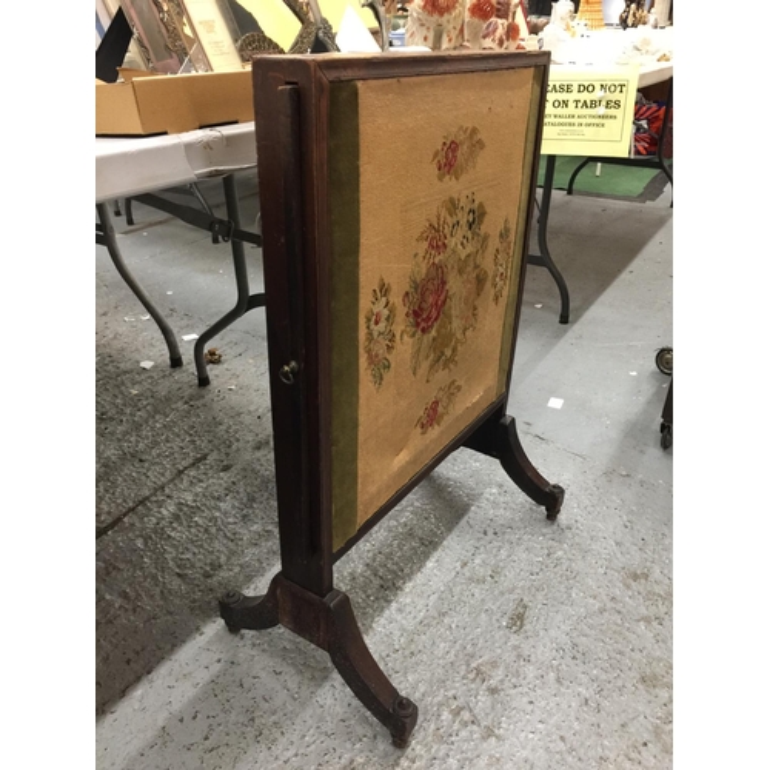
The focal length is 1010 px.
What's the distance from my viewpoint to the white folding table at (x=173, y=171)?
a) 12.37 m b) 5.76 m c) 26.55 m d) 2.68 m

d

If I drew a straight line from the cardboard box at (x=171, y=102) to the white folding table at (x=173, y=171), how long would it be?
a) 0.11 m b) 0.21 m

b

